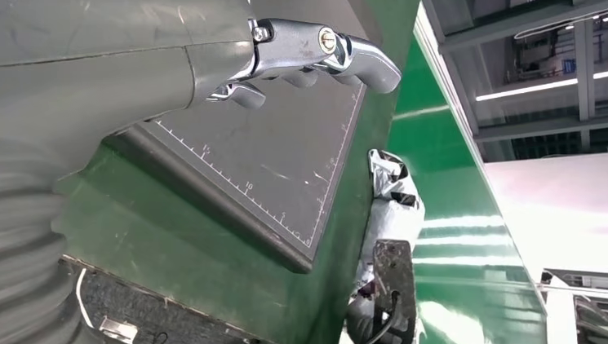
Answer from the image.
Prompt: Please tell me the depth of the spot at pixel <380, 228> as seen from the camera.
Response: approximately 480 mm

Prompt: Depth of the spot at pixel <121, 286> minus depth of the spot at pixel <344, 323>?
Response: approximately -205 mm

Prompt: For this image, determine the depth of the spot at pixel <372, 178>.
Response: approximately 504 mm

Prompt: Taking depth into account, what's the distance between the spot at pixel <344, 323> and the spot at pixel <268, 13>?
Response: approximately 358 mm

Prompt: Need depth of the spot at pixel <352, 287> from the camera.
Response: approximately 448 mm

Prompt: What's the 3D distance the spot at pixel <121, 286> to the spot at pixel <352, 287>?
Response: approximately 295 mm

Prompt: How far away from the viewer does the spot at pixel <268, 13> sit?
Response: approximately 304 mm

